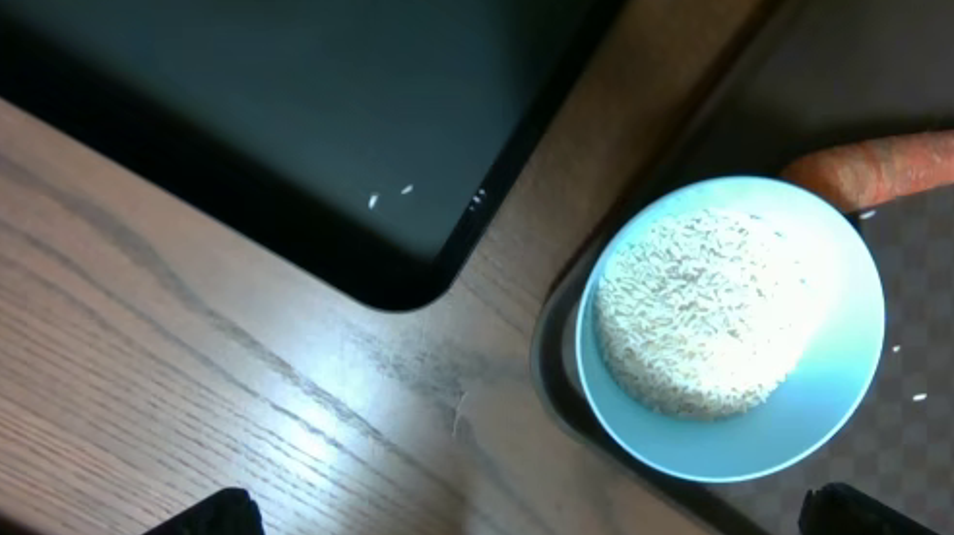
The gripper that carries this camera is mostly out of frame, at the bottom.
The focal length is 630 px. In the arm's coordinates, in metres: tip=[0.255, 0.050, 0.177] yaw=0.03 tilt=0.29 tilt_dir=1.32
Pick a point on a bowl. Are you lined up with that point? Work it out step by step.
Bowl: at (741, 448)
Where the gripper would land: (491, 297)
Offset right in the image ≈ 0.104 m
Offset up in the image ≈ -0.058 m
Image right, in the arm's axes = (cos(yaw), sin(yaw)) = (cos(0.03), sin(0.03)) = (1.000, 0.030)
Image up, in the arm's axes = (-sin(yaw), cos(yaw)) = (-0.030, 1.000)
Move = offset right · image right + offset up · image up = 0.104 · (1.000, 0.030) + (-0.058) · (-0.030, 1.000) = (0.106, -0.055) m
New position = tip + move = (0.255, 0.050) + (0.106, -0.055) = (0.361, -0.005) m
Length of the move = √(0.106² + (-0.055)²) = 0.119 m
Lined up (within 0.02 m)? 0.119 ≥ 0.02, so no
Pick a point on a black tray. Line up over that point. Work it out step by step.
Black tray: at (297, 80)
Where the gripper would land: (491, 297)
Offset right in the image ≈ -0.079 m
Offset up in the image ≈ 0.090 m
Image right, in the arm's axes = (cos(yaw), sin(yaw)) = (cos(0.03), sin(0.03)) = (1.000, 0.030)
Image up, in the arm's axes = (-sin(yaw), cos(yaw)) = (-0.030, 1.000)
Move = offset right · image right + offset up · image up = -0.079 · (1.000, 0.030) + 0.090 · (-0.030, 1.000) = (-0.082, 0.088) m
New position = tip + move = (0.255, 0.050) + (-0.082, 0.088) = (0.173, 0.138) m
Length of the move = √((-0.082)² + 0.088²) = 0.120 m
Lined up to begin with (within 0.02 m)? 0.120 ≥ 0.02, so no
